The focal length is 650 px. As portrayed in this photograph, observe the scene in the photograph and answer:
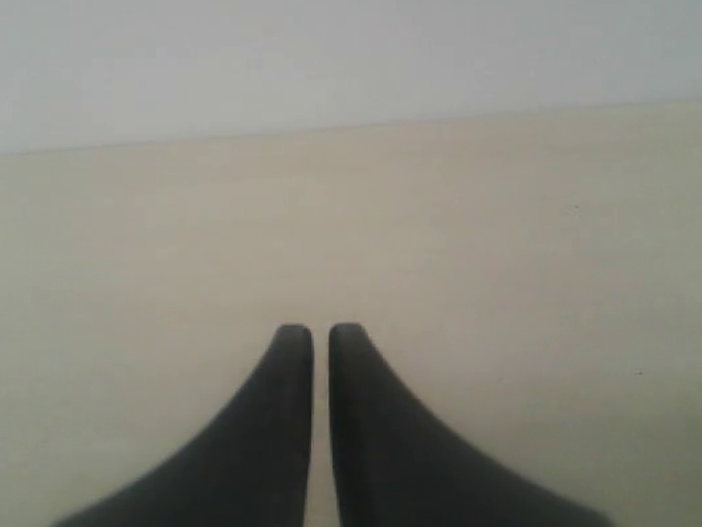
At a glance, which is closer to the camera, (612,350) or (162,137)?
(612,350)

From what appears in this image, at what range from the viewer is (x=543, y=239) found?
0.488 m

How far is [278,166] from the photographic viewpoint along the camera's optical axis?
2.037ft

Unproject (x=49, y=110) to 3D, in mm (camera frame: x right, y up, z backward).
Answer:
(-309, 157, -653)

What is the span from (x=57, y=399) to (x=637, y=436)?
1.040 ft

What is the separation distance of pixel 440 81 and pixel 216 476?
0.617 metres

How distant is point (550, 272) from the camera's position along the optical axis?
0.454m

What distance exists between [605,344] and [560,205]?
162mm

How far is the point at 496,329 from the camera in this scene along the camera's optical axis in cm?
41.0

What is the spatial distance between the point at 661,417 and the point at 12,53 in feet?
2.035

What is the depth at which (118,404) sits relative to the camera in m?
0.377

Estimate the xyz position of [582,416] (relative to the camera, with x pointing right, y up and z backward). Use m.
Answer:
(0.119, -0.079, -0.352)

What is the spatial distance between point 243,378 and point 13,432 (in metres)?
0.128

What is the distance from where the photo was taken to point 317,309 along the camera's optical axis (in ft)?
1.438

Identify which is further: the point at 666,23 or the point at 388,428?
the point at 666,23

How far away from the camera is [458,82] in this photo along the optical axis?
643 millimetres

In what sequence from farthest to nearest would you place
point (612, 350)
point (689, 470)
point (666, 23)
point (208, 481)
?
point (666, 23), point (612, 350), point (689, 470), point (208, 481)

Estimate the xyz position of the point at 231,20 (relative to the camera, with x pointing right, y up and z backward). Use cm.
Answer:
(-11.2, 22.7, -59.4)

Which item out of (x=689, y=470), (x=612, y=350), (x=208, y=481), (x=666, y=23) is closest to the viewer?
(x=208, y=481)

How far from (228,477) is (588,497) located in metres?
0.287

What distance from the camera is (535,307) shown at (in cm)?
42.4

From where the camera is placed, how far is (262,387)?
0.301 ft

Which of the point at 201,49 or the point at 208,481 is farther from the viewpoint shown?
the point at 201,49
